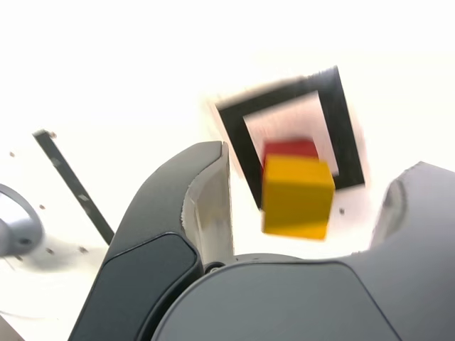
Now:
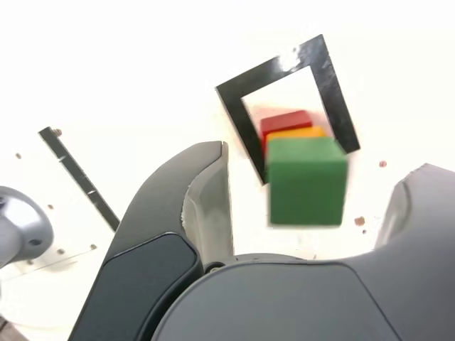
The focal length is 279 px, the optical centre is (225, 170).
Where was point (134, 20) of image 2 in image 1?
[136, 28]
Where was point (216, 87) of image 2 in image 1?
[216, 107]
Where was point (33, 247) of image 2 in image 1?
[22, 246]
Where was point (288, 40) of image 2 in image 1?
[299, 65]
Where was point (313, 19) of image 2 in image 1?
[327, 45]
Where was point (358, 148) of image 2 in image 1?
[362, 182]
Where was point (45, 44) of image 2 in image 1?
[42, 45]
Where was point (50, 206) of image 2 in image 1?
[41, 206]
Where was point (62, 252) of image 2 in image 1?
[52, 252]
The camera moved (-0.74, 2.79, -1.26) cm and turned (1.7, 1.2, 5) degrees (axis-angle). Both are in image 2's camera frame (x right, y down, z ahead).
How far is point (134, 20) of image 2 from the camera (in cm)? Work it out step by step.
Same point in image 1: (136, 28)
Lens distortion: small
With the camera's turn undone = (136, 28) rotated by (-1.7, -1.2, -5) degrees = (119, 46)
Shift in y = 46 - 20 = 26 px
Pixels from centre = 46 - 170 = -124 px
Depth = (focal length * move down - pixels from centre * move ahead) / shift = (279 * 2.79 - (-124) * (-1.26)) / 26 = (778.41 - 156.24) / 26 = 622.17 / 26 = 23.9 cm
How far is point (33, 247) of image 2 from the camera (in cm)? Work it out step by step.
Same point in image 1: (22, 246)
Lens distortion: small
With the camera's turn undone = (22, 246) rotated by (-1.7, -1.2, -5) degrees = (19, 274)
Shift in y = 274 - 247 = 27 px
Pixels from centre = 274 - 170 = 104 px
Depth = (focal length * move down - pixels from centre * move ahead) / shift = (279 * 2.79 - 104 * (-1.26)) / 27 = (778.41 - (-131.04)) / 27 = 909.45 / 27 = 33.7 cm
